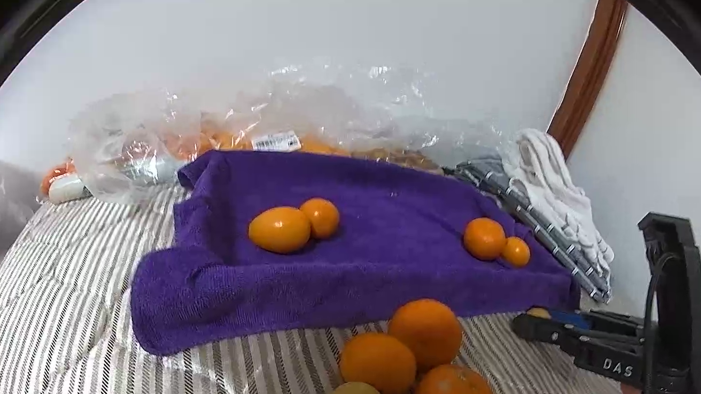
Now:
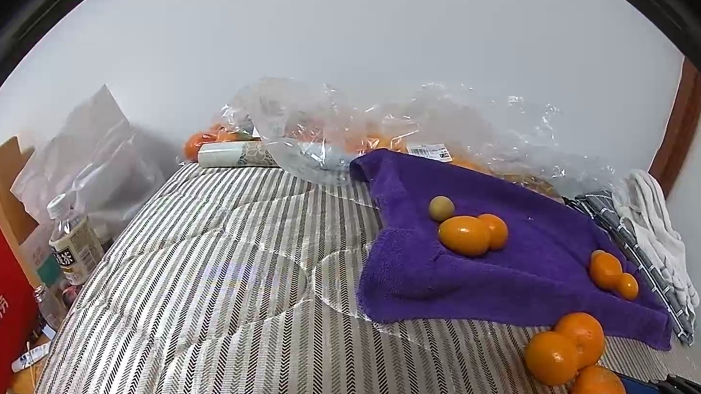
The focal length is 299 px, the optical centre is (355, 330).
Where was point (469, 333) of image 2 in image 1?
[270, 351]
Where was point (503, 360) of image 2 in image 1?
[314, 377]
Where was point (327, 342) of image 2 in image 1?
[112, 388]
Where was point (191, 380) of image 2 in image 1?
out of view
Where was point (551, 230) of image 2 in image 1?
[420, 203]
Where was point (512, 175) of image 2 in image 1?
[374, 151]
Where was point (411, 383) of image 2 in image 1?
out of view
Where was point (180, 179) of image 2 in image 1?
[34, 222]
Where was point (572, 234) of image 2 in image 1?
[448, 204]
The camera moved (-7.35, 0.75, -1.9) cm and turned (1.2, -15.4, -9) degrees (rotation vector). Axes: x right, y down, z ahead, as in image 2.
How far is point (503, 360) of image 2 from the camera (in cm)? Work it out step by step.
Match in image 1: (314, 377)
Lens distortion: too large to triangulate
Estimated depth ≈ 16.3 cm
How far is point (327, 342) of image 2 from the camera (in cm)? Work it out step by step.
Match in image 1: (112, 388)
Lens distortion: too large to triangulate
Estimated depth ≈ 15.3 cm
